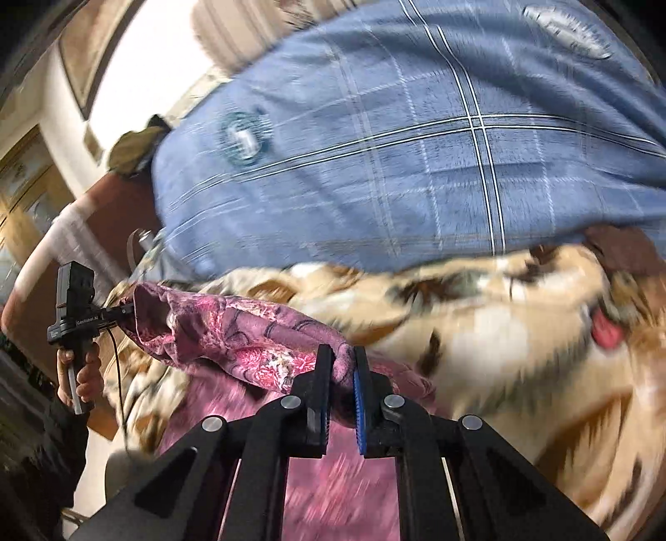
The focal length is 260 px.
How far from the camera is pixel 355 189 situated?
1.228 ft

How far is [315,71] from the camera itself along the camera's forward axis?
0.979 feet

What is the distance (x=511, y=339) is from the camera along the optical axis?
23.3cm

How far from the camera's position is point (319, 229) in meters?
0.440

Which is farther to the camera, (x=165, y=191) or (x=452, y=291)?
(x=165, y=191)

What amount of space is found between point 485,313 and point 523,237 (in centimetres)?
11.6

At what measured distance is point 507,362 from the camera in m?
0.220

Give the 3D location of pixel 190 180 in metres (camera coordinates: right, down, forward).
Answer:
(-0.381, -0.270, 0.542)

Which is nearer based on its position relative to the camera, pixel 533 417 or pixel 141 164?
pixel 533 417

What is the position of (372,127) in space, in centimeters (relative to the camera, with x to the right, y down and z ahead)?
(4.9, -22.8, 31.6)

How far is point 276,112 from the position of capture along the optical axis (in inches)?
14.30

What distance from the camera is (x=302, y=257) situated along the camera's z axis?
48.5cm

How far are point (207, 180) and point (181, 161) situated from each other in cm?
14.2

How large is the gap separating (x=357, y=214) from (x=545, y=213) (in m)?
0.278

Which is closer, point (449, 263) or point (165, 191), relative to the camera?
point (449, 263)

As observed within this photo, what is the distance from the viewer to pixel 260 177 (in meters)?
0.446

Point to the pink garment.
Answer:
[233, 328]

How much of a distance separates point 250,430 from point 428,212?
13.33 inches
